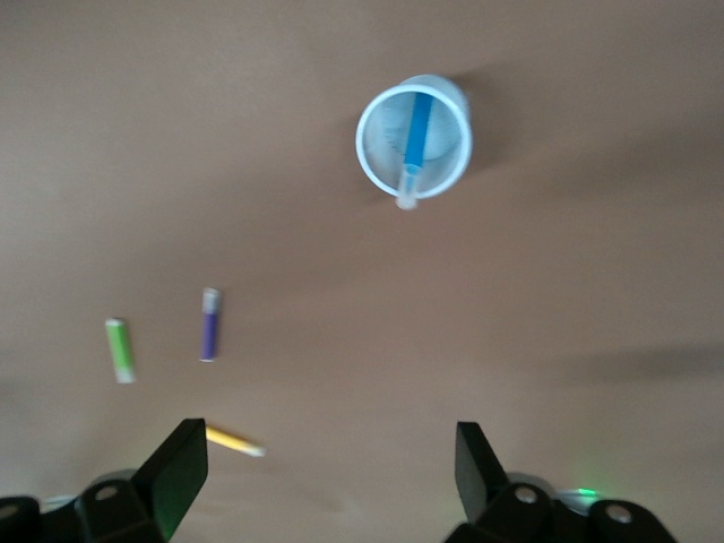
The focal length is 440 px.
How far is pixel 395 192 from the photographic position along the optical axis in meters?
0.369

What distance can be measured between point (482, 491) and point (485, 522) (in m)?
0.022

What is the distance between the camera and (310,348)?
2.001 feet

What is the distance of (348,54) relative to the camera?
41.1 cm

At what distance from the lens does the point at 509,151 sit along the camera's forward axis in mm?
420

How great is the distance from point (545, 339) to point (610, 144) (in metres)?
0.230

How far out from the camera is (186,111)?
1.563ft

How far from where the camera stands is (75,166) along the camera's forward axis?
0.549m

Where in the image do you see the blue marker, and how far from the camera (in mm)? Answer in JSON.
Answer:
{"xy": [419, 131], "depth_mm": 372}

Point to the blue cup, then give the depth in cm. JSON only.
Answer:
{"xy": [381, 145], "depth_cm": 40.8}

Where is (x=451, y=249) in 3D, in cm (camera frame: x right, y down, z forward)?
(9.6, -2.6, 48.5)

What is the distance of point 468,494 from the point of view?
132mm

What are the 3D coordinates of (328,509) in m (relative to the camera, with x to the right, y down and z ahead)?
(-0.067, 0.436, 0.802)

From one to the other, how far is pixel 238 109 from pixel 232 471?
0.656m

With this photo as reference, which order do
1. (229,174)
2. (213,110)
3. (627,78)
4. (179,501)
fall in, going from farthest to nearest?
(229,174), (213,110), (627,78), (179,501)

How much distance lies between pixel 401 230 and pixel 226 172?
21.1 centimetres

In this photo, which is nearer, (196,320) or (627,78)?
(627,78)

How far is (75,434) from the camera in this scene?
2.893 feet

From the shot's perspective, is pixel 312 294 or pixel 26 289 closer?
pixel 312 294
